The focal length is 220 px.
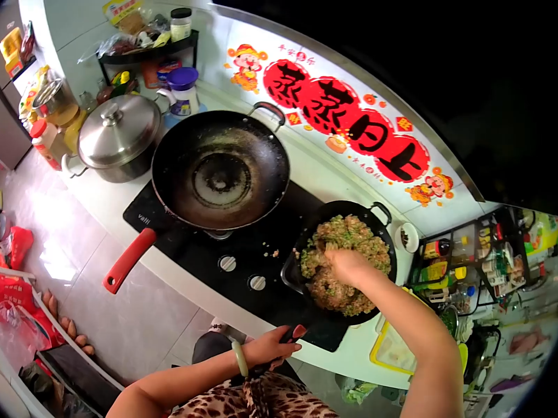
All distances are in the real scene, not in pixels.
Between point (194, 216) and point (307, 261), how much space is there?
28.5 centimetres

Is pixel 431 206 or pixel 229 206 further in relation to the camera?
pixel 431 206

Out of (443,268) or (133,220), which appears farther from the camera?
(443,268)

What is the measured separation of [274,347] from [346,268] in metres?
0.21

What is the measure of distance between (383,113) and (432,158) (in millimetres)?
202

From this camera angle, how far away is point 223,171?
555 millimetres

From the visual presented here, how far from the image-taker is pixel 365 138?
57.8 cm

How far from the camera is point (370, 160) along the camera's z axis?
2.079 feet

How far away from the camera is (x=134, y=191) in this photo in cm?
50.4

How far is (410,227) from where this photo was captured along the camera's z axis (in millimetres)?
741

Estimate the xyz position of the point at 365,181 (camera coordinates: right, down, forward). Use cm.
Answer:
(30.8, -9.5, 71.5)

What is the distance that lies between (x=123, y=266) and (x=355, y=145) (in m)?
0.67

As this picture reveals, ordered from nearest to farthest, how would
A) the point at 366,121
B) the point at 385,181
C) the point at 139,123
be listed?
the point at 139,123
the point at 366,121
the point at 385,181

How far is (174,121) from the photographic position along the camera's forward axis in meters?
0.60

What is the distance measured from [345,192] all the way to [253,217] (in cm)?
39.3

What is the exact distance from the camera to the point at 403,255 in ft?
2.45

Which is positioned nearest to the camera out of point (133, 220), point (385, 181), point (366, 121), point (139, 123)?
point (139, 123)

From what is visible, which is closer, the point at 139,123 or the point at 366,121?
the point at 139,123

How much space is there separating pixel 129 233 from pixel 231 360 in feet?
1.38

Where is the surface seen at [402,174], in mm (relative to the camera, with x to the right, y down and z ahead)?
(404, -111, 609)

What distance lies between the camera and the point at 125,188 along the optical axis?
492mm

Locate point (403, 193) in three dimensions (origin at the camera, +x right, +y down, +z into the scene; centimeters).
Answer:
(43.6, -5.3, 65.9)

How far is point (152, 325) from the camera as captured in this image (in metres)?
1.03
